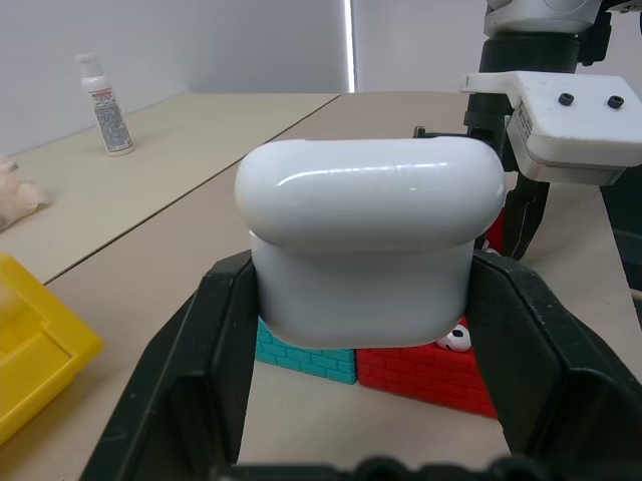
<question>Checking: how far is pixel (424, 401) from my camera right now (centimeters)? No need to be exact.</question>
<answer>Approximately 18 centimeters.</answer>
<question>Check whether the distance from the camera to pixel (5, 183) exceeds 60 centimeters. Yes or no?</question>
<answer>No.</answer>
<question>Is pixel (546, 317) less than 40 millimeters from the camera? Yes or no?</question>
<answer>No.</answer>
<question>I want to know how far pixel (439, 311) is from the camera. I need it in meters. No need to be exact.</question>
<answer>Approximately 0.09 meters.</answer>
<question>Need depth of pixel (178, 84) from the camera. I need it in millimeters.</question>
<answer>Approximately 848 millimeters.</answer>
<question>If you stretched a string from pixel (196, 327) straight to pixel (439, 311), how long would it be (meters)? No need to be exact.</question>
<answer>Approximately 0.05 meters.</answer>
